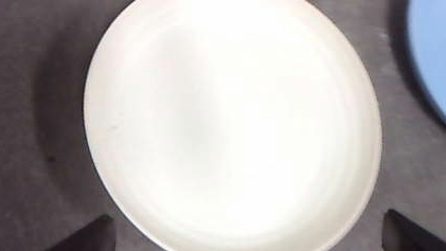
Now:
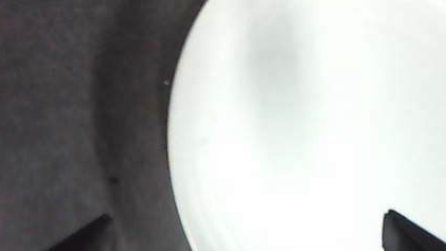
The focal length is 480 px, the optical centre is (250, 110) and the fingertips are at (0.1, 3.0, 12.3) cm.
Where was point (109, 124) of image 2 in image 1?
[46, 122]
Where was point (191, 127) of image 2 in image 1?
[102, 118]
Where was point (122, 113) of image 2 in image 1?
[55, 115]
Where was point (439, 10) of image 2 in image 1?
[279, 35]
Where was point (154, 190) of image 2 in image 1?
[81, 164]
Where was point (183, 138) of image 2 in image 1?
[97, 125]
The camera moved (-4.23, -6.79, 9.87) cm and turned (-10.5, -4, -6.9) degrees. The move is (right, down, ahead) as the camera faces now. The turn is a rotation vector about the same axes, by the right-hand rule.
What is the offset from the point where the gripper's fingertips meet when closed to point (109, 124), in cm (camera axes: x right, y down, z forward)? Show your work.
Same point in image 1: (46, 122)
Lens distortion: small
With the camera's turn undone = (46, 122) rotated by (10.5, 4, 6.9) degrees = (87, 12)
Parallax in y = 12 - 124 = -112 px
Pixels from centre = 12 - 110 = -98 px
Depth = (focal length * move down - pixels from centre * move ahead) / parallax = (480 * (-6.79) - (-98) * 9.87) / (-112) = (-3259.2 - (-967.26)) / (-112) = -2291.94 / (-112) = 20.5 cm
Right of the camera = (x - centre x) * depth / focal length = (109 - 250) * 20.5 / 480 = -6.0 cm
Down from the camera = (y - centre y) * depth / focal length = (124 - 110) * 20.5 / 480 = 0.6 cm
Offset = (right, down, depth) - fingertips = (-6.0, 0.6, 20.5) - (0.1, 3.0, 12.3) = (-6.1, -2.4, 8.2) cm
Would closing now pinch that exact spot? no
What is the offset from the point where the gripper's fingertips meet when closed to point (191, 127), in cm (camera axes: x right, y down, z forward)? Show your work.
Same point in image 1: (102, 118)
Lens distortion: small
With the camera's turn undone = (102, 118) rotated by (10.5, 4, 6.9) degrees = (141, 14)
Parallax in y = 14 - 127 = -113 px
Pixels from centre = 14 - 110 = -96 px
Depth = (focal length * move down - pixels from centre * move ahead) / parallax = (480 * (-6.79) - (-96) * 9.87) / (-113) = (-3259.2 - (-947.52)) / (-113) = -2311.68 / (-113) = 20.5 cm
Right of the camera = (x - centre x) * depth / focal length = (191 - 250) * 20.5 / 480 = -2.5 cm
Down from the camera = (y - centre y) * depth / focal length = (127 - 110) * 20.5 / 480 = 0.7 cm
Offset = (right, down, depth) - fingertips = (-2.5, 0.7, 20.5) - (0.1, 3.0, 12.3) = (-2.6, -2.3, 8.2) cm
Would closing now pinch that exact spot? no
